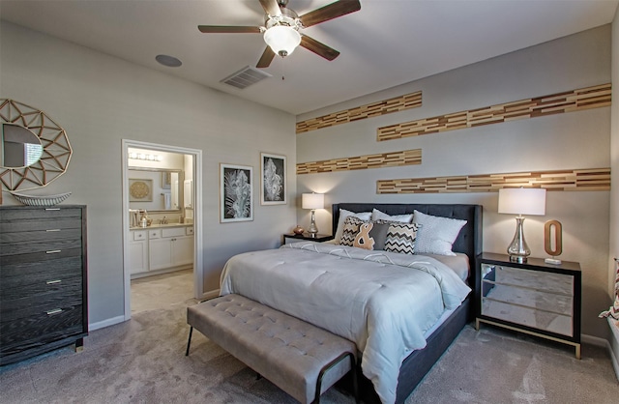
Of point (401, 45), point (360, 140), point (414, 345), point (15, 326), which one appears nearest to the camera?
point (414, 345)

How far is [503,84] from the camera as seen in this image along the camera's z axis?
3215 mm

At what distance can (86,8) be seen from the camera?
8.00 feet

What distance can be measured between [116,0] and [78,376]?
119 inches

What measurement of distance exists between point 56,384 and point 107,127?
8.10ft

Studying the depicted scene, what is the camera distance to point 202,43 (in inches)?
117

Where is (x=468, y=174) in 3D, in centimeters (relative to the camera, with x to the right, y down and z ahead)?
(192, -33, 347)

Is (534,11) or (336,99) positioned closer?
(534,11)

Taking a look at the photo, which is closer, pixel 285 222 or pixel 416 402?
pixel 416 402

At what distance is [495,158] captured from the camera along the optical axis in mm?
3275

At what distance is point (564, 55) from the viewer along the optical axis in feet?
9.41

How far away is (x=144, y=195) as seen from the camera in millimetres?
5629

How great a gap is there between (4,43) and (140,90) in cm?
113

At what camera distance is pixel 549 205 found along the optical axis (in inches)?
116

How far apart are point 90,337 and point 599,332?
4.90m

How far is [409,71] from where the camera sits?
11.8 feet

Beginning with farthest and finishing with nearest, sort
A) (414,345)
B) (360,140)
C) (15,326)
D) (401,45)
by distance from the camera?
(360,140)
(401,45)
(15,326)
(414,345)

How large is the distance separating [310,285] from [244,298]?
0.82m

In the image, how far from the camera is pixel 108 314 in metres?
3.20

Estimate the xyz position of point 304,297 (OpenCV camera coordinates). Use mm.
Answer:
(-40, 722, 2180)

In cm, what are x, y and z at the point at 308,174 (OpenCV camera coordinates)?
(-3, -51, 529)

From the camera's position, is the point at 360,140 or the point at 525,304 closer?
the point at 525,304

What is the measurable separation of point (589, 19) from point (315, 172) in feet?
12.1
